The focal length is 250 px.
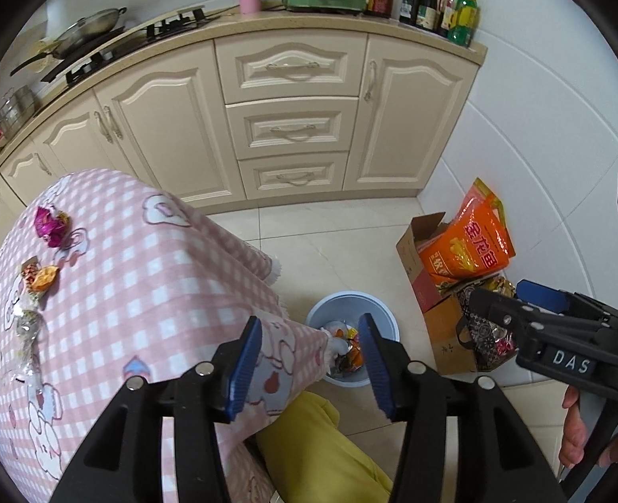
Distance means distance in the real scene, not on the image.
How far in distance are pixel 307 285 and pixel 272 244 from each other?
223 millimetres

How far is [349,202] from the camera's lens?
1107mm

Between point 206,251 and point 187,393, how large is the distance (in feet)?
0.52

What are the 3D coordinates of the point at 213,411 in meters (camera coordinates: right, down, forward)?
(-0.031, 0.051, 0.062)

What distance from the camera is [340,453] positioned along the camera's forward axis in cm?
26.0

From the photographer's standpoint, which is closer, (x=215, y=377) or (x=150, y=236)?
(x=215, y=377)

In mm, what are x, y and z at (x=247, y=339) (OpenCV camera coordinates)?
(-27, 38, 100)

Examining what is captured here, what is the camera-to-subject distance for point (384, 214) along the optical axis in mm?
1087

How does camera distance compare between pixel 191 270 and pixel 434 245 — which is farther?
pixel 434 245

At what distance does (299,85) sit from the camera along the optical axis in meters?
0.59

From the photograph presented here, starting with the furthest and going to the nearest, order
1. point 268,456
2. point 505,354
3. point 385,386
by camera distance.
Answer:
point 505,354 → point 268,456 → point 385,386

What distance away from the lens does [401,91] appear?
0.62 metres

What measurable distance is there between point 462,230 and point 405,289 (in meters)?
0.33

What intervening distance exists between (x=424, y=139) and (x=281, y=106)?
552 millimetres

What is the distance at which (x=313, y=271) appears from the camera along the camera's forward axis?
94.1cm

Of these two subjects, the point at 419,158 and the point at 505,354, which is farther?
the point at 419,158

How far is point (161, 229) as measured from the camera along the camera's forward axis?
6.67 inches

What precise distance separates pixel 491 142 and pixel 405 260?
0.56 meters

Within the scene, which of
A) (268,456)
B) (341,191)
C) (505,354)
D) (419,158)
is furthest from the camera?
(341,191)

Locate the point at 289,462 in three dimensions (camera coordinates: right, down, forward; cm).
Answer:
(-2.6, 28.4, 24.0)

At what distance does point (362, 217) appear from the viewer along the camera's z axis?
42.22 inches

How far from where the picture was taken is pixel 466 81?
0.55m

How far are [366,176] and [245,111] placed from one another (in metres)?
0.55
